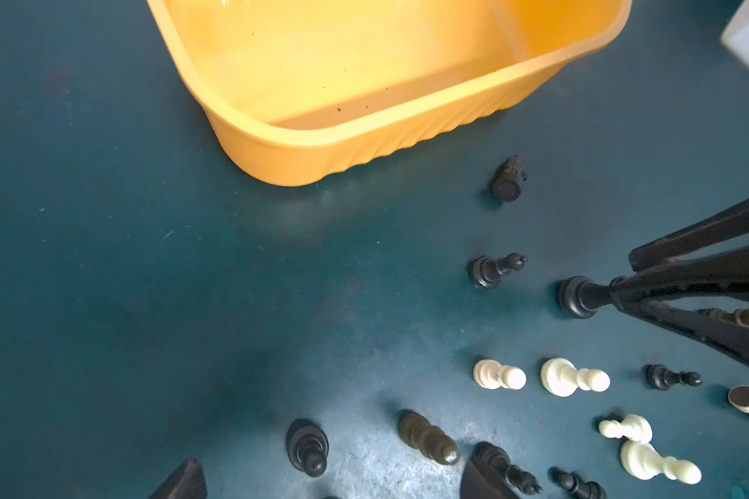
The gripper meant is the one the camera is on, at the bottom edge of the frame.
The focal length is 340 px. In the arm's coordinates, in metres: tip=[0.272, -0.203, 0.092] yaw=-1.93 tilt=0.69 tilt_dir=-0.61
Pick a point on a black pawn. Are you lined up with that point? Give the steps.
Black pawn: pixel (308, 449)
Spot straight below the gripper: (302, 435)
Error right in the image ≈ 0.001 m
Error up in the image ≈ -0.004 m
Image right, in the arm's axes = (cos(yaw), sin(yaw)) = (cos(-1.93), sin(-1.93)) = (-0.352, -0.936)
Image up, in the arm's axes = (-sin(yaw), cos(yaw)) = (0.936, -0.352)
Move = error right · image right + error up · image up = 0.001 · (-0.352, -0.936) + (-0.004) · (0.936, -0.352) = (-0.004, 0.000) m
Target = tip + move = (0.272, -0.203) + (-0.004, 0.000) = (0.268, -0.203) m
Distance to move = √((-0.004)² + 0.000²) = 0.004 m
Lined up (within 0.02 m)? 0.004 < 0.02, so yes
